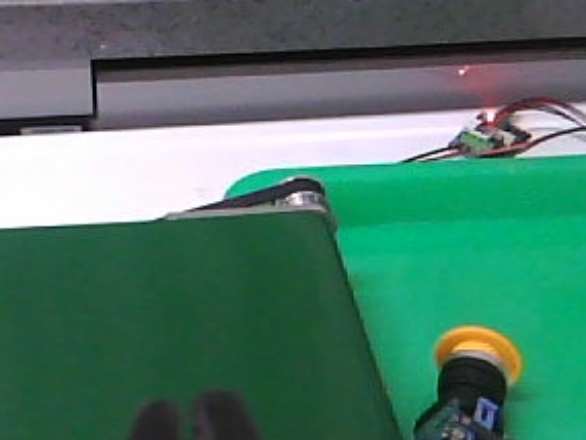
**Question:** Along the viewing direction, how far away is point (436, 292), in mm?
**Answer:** 540 millimeters.

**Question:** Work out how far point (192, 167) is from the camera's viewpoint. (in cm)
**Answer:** 61.5 centimeters.

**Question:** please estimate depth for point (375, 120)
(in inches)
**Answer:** 26.4 inches.

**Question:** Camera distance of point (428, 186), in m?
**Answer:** 0.574 meters.

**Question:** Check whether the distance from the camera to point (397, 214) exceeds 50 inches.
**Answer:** No.

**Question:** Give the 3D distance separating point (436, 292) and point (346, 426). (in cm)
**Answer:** 17.2 centimeters.

